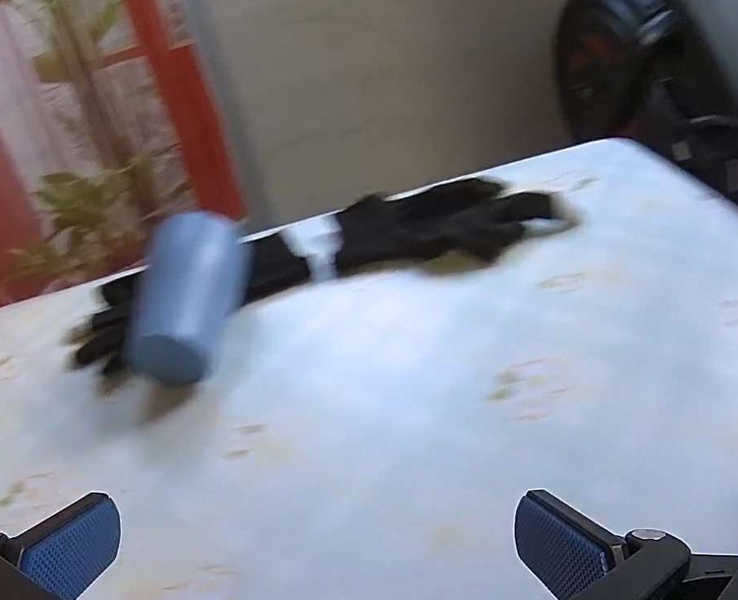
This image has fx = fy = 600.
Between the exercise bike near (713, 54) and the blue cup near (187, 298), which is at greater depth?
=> The exercise bike.
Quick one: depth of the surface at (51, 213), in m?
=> 0.911 meters.
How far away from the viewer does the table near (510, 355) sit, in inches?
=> 13.3 inches.
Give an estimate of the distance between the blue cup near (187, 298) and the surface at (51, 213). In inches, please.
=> 27.8 inches.
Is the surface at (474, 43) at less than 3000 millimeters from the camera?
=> Yes.
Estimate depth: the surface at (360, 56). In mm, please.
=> 1305 millimeters.
